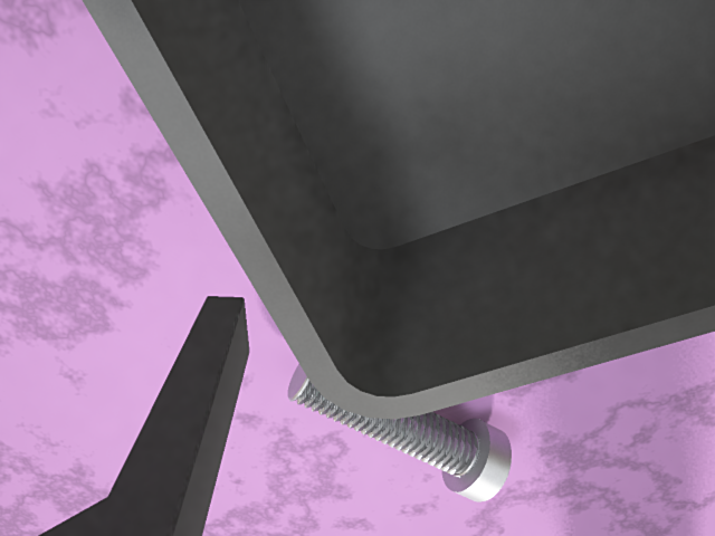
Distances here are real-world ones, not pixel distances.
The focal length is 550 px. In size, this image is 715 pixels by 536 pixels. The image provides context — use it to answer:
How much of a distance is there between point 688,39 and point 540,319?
9.6 cm

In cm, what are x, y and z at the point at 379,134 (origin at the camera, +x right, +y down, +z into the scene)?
(0.7, -4.2, 17.3)

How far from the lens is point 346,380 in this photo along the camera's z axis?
13.0 centimetres

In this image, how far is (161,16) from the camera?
0.10 metres

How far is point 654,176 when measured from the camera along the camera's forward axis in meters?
0.17

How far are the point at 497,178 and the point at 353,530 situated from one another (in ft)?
0.65

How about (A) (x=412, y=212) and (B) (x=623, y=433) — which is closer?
(A) (x=412, y=212)

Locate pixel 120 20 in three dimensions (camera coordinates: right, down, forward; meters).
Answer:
(-0.038, -0.040, 0.090)

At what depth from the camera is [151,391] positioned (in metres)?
0.23

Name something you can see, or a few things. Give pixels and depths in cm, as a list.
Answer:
- bolt (428, 440): 21.4 cm

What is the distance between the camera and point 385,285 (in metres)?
0.17

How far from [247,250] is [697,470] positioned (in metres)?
0.25

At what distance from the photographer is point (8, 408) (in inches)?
9.37

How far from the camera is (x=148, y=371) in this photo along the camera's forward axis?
0.23 metres

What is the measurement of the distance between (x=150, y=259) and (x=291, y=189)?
0.08 meters

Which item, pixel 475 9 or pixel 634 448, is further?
pixel 634 448

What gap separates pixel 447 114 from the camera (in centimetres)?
17.0

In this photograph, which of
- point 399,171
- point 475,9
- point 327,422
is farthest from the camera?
point 327,422
